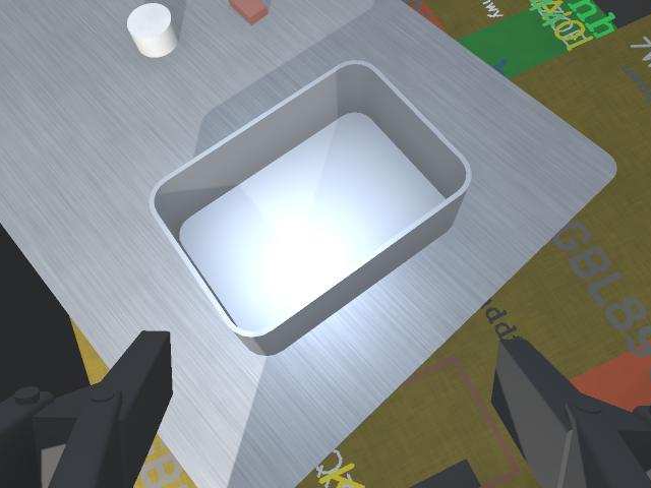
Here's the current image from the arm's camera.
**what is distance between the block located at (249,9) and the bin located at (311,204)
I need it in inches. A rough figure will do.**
9

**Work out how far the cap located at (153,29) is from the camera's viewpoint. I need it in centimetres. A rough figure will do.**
54

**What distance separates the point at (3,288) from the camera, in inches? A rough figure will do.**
37

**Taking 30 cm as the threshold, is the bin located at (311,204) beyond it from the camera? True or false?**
true

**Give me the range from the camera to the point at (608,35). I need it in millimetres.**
553

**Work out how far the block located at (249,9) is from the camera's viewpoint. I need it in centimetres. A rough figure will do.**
57

